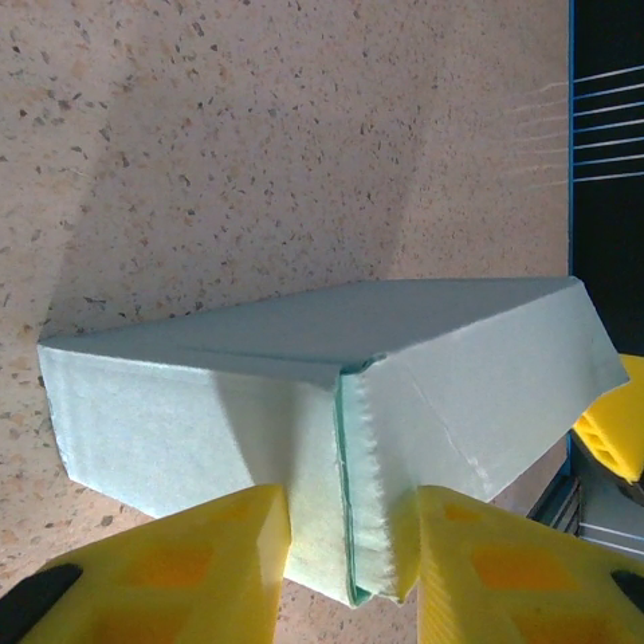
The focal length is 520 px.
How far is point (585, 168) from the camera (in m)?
0.597
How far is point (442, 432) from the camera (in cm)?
10.0
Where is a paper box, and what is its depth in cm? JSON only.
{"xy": [354, 395], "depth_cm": 8.1}
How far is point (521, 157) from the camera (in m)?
0.437
